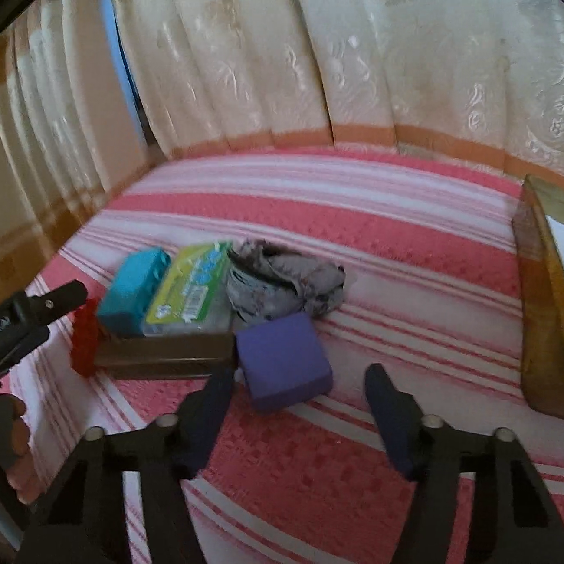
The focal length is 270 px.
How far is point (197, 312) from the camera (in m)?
0.139
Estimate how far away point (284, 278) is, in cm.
13.6
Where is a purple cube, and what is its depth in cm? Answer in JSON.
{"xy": [286, 367], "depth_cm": 11.8}
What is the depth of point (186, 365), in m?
0.126
